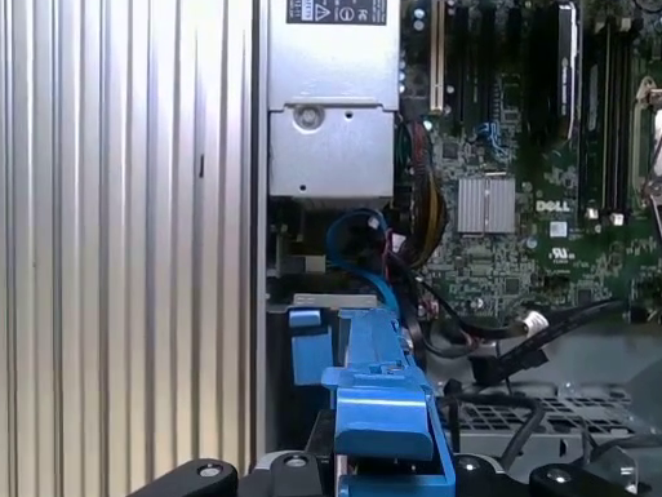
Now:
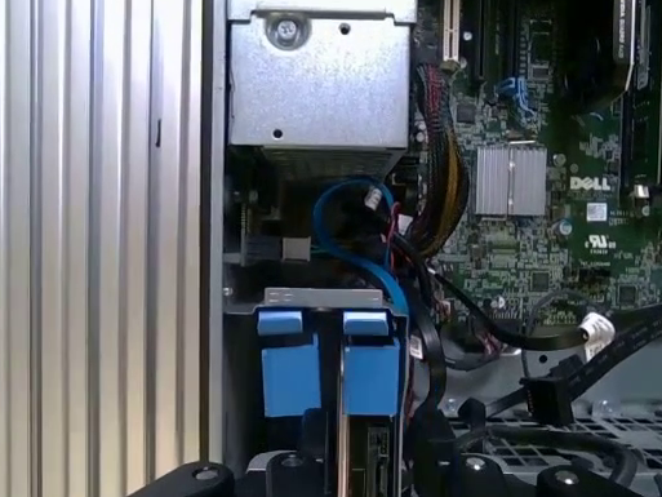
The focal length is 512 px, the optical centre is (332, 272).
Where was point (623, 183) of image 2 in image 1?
[580, 206]
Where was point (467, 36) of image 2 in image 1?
[450, 89]
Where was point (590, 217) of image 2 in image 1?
[553, 233]
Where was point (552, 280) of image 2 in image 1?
[522, 285]
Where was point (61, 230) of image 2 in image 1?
[124, 245]
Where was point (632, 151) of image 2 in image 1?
[586, 180]
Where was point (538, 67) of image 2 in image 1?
[509, 112]
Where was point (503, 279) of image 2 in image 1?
[482, 284]
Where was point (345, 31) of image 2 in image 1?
[349, 116]
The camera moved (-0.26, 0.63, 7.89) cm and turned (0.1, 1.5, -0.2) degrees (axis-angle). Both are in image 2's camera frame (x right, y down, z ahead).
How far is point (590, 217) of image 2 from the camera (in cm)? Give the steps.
In image 1: (553, 233)
Lens distortion: small
With the camera's turn undone = (553, 233) rotated by (-0.1, -1.5, 0.2) degrees = (537, 235)
Disparity in x = 537 − 590 = -53 px
Pixels from centre = 537 − 332 = 205 px
Depth = (focal length × move right − pixels from centre × move ahead) ÷ disparity = (512 × (-0.26) − 205 × 7.89) ÷ (-53) = (-133.12 − 1617.45) ÷ (-53) = -1750.57 ÷ (-53) = 33.0 cm
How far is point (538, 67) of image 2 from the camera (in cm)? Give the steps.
In image 1: (509, 112)
Lens distortion: small
With the camera's turn undone = (509, 112) rotated by (-0.1, -1.5, 0.2) degrees = (495, 115)
Disparity in y = 115 − 67 = 48 px
Pixels from centre = 115 − 272 = -157 px
Depth = (focal length × move down − pixels from centre × move ahead) ÷ disparity = (512 × 0.63 − (-157) × 7.89) ÷ 48 = (322.56 − (-1238.73)) ÷ 48 = 1561.29 ÷ 48 = 32.5 cm
